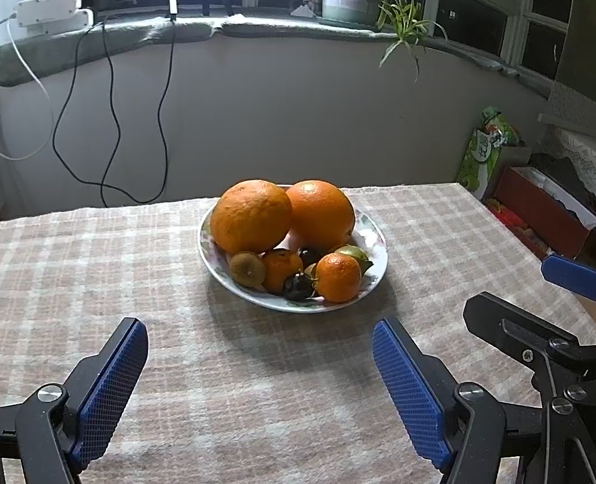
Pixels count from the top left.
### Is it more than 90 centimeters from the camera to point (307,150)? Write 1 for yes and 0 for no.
0

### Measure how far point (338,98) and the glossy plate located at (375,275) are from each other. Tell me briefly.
~51.0 centimeters

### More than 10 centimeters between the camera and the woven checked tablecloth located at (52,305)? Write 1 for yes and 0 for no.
1

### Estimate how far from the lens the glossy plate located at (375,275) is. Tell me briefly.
Somewhere near 29.7 centimeters.

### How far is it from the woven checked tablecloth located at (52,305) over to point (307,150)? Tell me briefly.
I get 60.1 centimeters.

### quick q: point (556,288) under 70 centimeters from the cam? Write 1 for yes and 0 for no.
1

